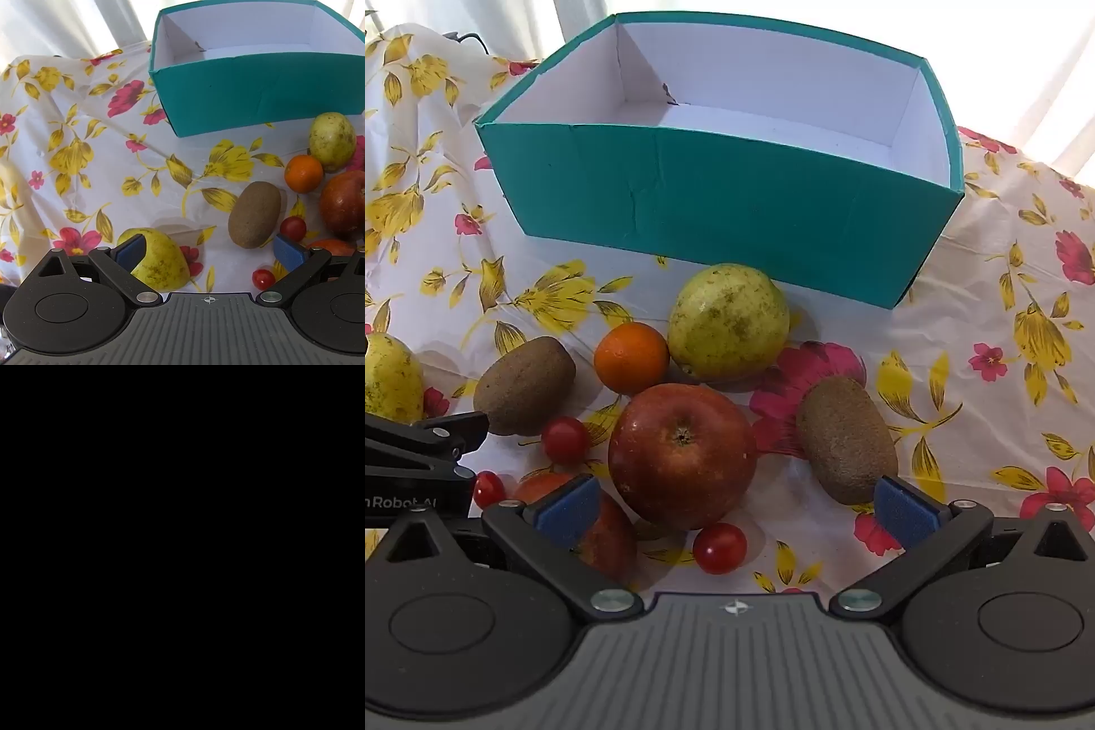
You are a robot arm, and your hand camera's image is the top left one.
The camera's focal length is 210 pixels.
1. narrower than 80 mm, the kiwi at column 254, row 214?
Yes.
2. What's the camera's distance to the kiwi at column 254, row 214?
179 mm.
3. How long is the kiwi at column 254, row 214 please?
66 mm.
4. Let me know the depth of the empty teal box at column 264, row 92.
203 mm.
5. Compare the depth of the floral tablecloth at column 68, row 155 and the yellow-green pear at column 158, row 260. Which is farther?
The floral tablecloth.
